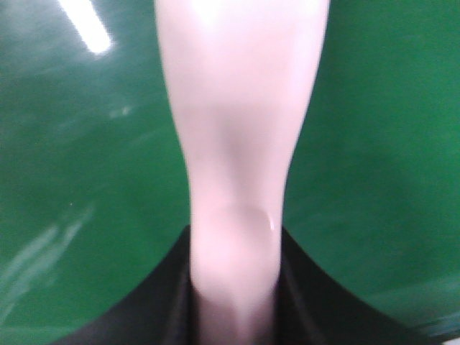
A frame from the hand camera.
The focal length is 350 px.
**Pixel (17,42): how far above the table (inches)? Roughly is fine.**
0 inches

